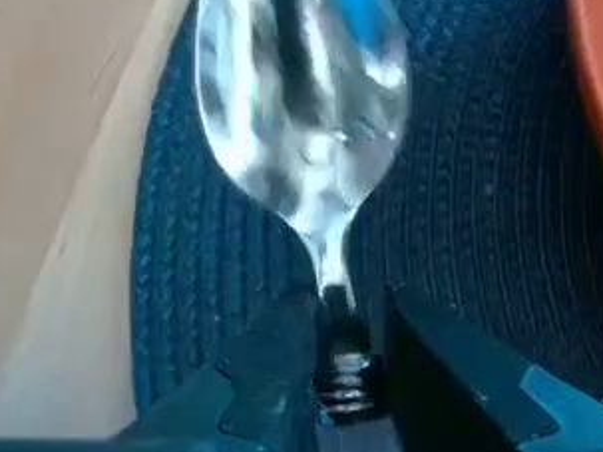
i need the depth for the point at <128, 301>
Approximately 139 mm
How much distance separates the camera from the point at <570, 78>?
Approximately 150 mm
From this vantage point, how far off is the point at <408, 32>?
Approximately 151 mm
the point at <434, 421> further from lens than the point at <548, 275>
No
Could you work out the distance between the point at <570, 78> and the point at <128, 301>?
Approximately 113 mm
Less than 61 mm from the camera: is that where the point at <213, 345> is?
No
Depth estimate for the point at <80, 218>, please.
Approximately 143 mm
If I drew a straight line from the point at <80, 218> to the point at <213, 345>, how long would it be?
Approximately 42 mm
